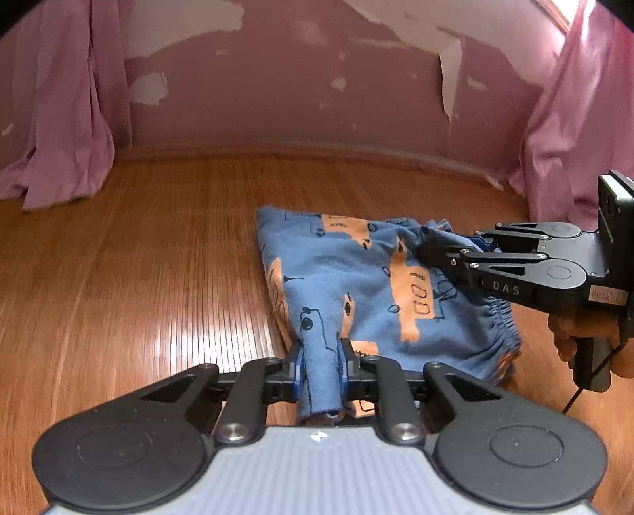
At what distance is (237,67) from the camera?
396mm

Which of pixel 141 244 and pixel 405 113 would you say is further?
pixel 405 113

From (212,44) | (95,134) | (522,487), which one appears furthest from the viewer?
(212,44)

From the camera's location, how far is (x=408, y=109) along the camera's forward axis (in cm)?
53.2

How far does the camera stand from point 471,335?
195 mm

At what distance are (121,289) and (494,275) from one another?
28.0 cm

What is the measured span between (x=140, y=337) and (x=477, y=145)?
0.792m

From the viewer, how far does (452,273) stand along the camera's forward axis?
0.696 ft

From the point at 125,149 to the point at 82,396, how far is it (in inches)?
16.81

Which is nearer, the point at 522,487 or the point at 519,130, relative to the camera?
the point at 522,487

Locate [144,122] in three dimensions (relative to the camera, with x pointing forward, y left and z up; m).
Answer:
(0.400, 0.309, 0.268)

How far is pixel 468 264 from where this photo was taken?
19.5cm

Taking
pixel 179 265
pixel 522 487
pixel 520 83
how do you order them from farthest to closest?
pixel 520 83
pixel 179 265
pixel 522 487

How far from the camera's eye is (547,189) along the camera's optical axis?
0.487 meters

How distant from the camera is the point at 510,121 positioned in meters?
0.595

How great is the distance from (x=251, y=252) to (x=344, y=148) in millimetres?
360

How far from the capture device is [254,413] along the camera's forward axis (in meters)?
0.067

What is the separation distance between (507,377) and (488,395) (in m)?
0.204

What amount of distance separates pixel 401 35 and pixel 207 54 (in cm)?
35.8

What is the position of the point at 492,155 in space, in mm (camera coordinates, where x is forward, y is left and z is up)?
(662, -465, 328)

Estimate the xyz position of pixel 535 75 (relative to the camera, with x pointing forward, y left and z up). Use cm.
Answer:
(49.8, -57.8, 54.2)

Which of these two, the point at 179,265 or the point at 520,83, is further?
the point at 520,83

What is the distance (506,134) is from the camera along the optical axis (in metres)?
0.624
